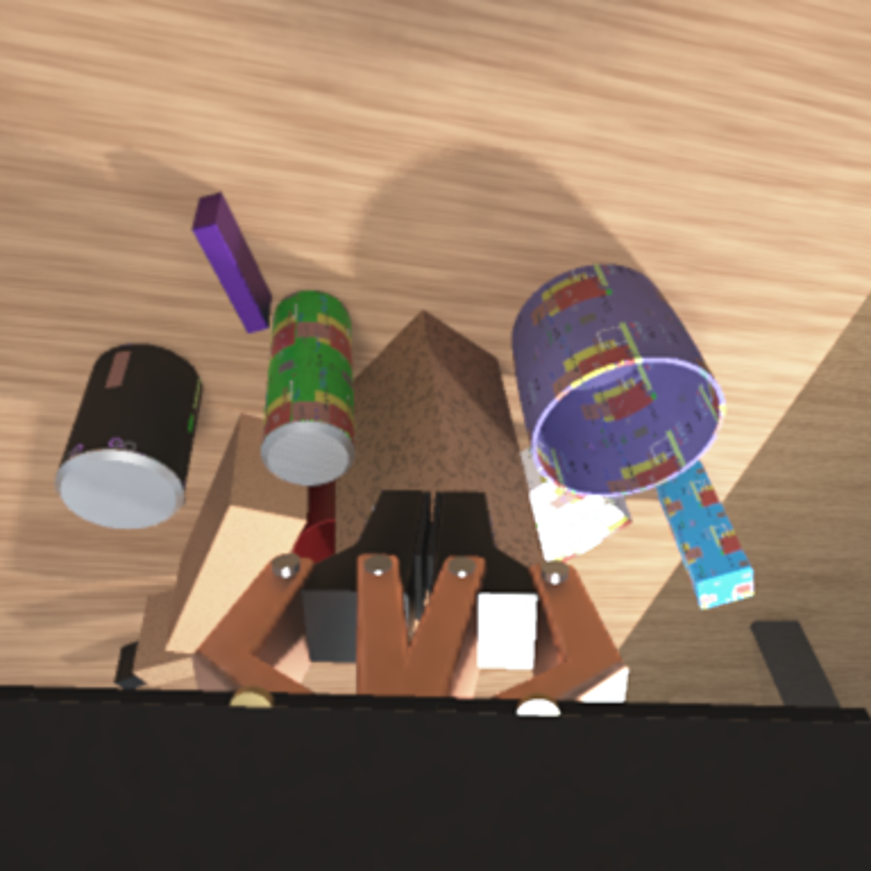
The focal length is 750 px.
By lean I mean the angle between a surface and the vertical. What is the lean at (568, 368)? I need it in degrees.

0 degrees

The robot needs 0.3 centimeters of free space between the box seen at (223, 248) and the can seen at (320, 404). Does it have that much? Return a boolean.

true

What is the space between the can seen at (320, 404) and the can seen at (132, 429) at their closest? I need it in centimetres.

6.6 centimeters

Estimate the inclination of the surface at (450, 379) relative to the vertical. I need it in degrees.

0 degrees

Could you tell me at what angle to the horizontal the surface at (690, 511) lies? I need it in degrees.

90 degrees

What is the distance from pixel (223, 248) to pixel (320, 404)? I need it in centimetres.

10.8 centimeters

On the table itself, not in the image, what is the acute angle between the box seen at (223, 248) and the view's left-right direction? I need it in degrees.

77 degrees

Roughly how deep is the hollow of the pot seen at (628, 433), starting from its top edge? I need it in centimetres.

10.5 centimeters

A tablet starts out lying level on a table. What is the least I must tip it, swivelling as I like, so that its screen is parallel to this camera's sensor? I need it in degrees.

46 degrees

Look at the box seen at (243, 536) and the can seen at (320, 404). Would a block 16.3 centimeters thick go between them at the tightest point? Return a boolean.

false

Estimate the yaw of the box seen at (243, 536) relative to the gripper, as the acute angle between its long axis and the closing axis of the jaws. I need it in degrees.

62 degrees

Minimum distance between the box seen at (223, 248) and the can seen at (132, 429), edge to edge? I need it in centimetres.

6.8 centimeters

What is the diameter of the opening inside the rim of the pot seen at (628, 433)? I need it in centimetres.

12.2 centimeters

